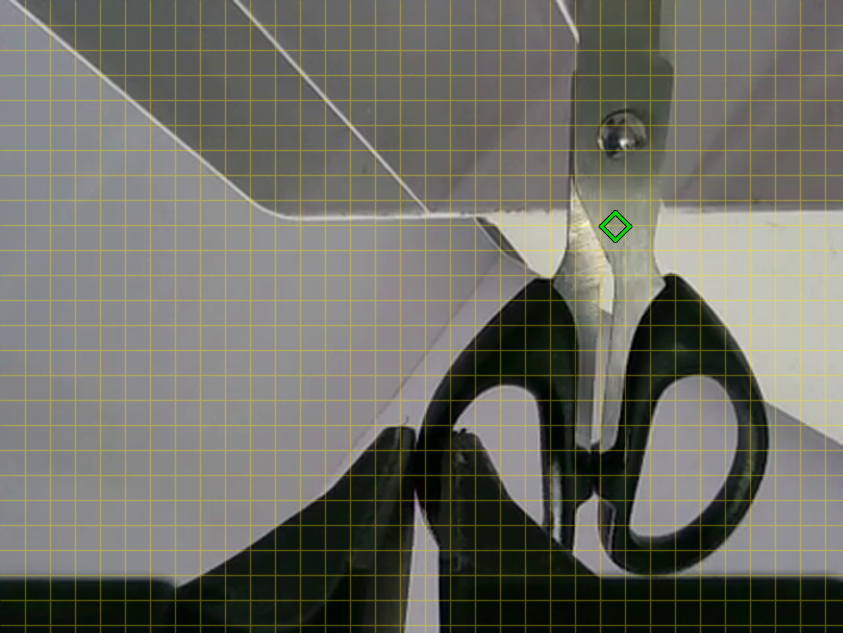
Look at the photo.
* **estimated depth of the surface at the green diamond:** 13 centimeters
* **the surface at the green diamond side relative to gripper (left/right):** Right
